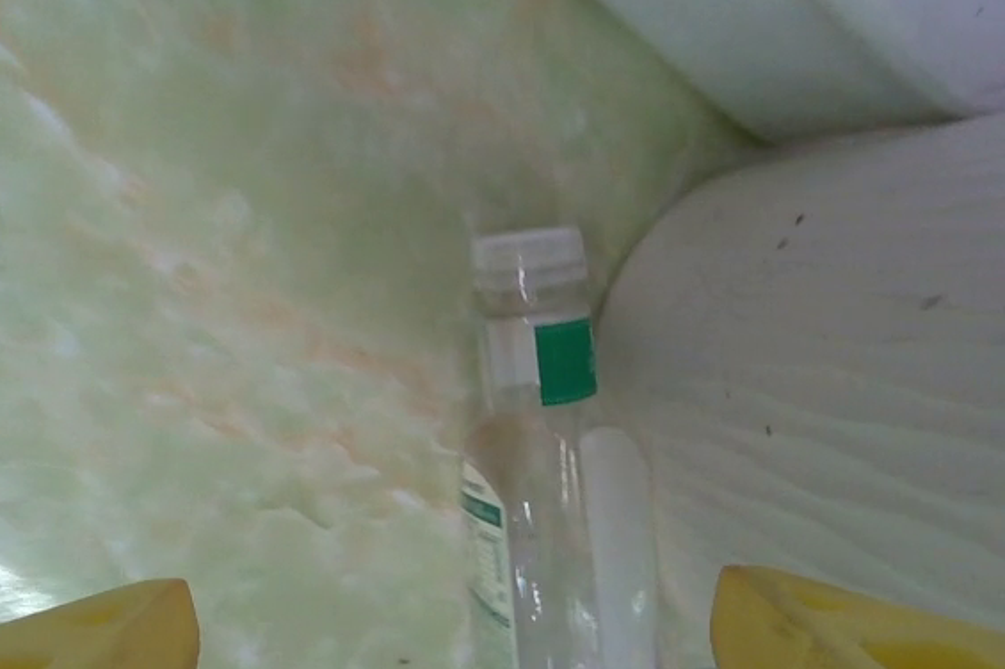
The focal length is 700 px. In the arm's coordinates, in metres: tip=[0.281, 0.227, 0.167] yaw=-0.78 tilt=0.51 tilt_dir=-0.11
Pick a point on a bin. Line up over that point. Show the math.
Bin: pixel (828, 408)
Going straight down, the gripper lands at: (263, 391)
Error right in the image ≈ 0.127 m
Error up in the image ≈ 0.004 m
Image right, in the arm's axes = (cos(yaw), sin(yaw)) = (cos(-0.78), sin(-0.78)) = (0.711, -0.703)
Image up, in the arm's axes = (-sin(yaw), cos(yaw)) = (0.703, 0.711)
Move = error right × image right + error up × image up = 0.127 × (0.711, -0.703) + 0.004 × (0.703, 0.711) = (0.093, -0.086) m
Target = tip + move = (0.281, 0.227) + (0.093, -0.086) = (0.374, 0.141) m
Distance to move = √(0.093² + (-0.086)²) = 0.127 m
Already lined up (within 0.02 m)? 0.127 ≥ 0.02, so no
